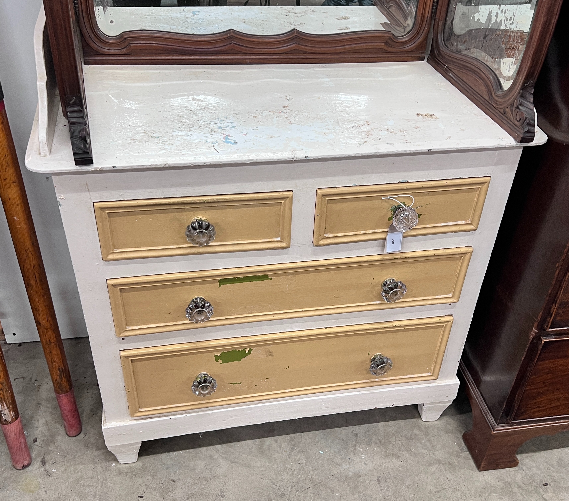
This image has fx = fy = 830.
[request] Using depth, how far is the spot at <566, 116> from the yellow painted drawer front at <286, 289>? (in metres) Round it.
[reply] 0.6
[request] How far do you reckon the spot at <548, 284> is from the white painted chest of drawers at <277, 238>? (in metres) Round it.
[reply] 0.6
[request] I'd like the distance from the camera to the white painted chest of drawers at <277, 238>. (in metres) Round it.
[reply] 1.6
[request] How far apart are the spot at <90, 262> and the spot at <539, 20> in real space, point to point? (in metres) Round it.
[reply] 0.9
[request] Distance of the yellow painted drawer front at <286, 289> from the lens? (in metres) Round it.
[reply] 1.7
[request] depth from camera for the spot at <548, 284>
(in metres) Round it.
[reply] 1.7
